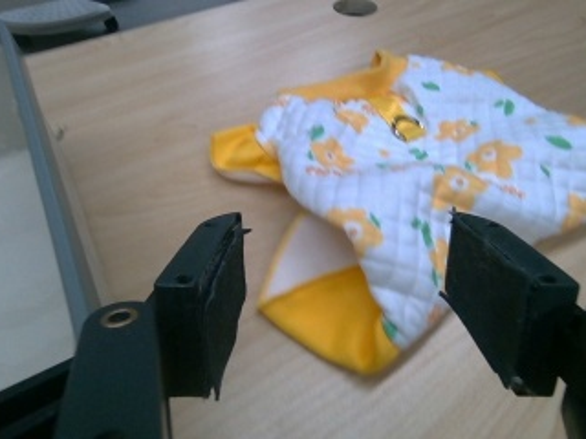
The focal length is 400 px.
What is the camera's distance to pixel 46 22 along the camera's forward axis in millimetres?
1455

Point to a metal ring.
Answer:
(407, 127)

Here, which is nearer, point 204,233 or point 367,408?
point 204,233

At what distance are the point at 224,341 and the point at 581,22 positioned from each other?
0.502 m

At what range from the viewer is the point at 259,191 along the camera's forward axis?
10.00 inches

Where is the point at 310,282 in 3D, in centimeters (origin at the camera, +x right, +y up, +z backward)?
(0.9, -3.3, -21.0)

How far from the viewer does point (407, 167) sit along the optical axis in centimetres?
20.3

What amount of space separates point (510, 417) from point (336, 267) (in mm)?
103

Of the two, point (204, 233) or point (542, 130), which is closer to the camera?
point (204, 233)

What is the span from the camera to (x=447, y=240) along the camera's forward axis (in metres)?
0.191

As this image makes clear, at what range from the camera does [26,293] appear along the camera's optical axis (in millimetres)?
208

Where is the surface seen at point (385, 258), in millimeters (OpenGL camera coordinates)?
(40, -17, -171)

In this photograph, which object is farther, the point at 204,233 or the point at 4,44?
the point at 4,44

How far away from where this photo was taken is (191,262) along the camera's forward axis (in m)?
0.077

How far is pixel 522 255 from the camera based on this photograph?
0.249 feet

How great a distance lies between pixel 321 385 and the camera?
176mm

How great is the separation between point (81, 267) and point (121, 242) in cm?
11.7

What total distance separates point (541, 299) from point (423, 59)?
0.283 metres
